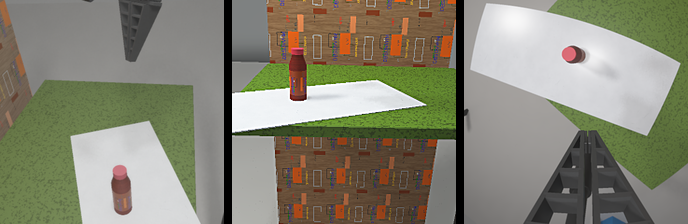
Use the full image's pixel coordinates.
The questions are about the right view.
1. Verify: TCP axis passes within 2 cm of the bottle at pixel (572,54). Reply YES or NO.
NO.
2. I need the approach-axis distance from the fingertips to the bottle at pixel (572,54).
That'd be 22.3 cm.
